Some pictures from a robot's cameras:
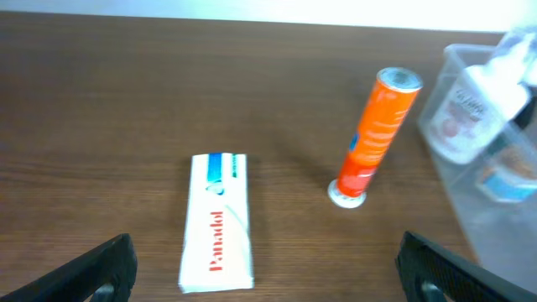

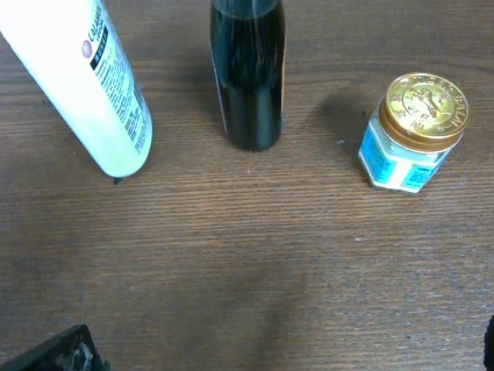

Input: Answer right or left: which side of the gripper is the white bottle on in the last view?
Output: left
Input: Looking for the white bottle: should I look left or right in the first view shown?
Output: right
